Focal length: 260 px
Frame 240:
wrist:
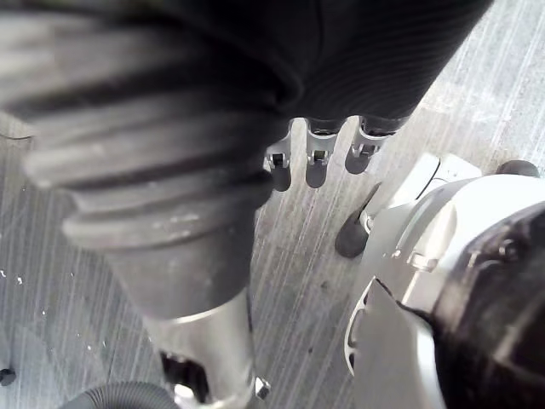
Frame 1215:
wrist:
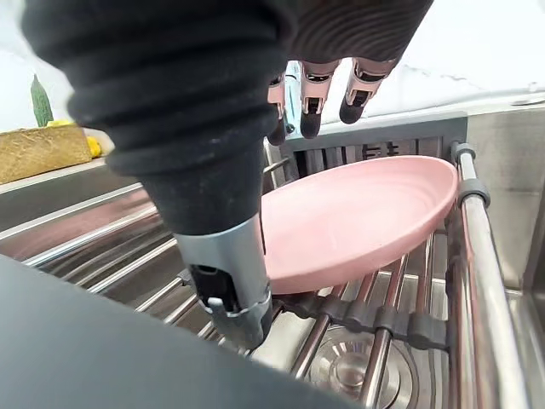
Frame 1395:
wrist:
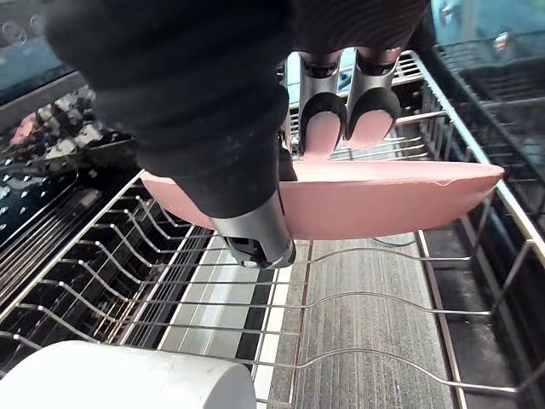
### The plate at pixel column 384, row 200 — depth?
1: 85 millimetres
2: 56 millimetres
1

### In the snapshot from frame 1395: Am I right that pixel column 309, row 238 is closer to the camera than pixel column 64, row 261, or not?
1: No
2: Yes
2

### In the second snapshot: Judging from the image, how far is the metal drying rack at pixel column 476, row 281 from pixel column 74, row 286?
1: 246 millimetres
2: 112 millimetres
2

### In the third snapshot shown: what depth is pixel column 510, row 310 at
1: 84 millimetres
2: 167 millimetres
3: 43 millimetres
2

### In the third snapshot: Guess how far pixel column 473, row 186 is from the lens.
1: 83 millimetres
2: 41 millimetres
1

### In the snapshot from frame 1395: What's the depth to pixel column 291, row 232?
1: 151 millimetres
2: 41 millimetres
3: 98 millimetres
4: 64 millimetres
3

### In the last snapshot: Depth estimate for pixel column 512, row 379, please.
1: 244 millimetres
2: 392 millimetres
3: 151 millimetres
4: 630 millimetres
3

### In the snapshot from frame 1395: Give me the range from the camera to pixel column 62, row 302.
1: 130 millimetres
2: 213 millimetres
2

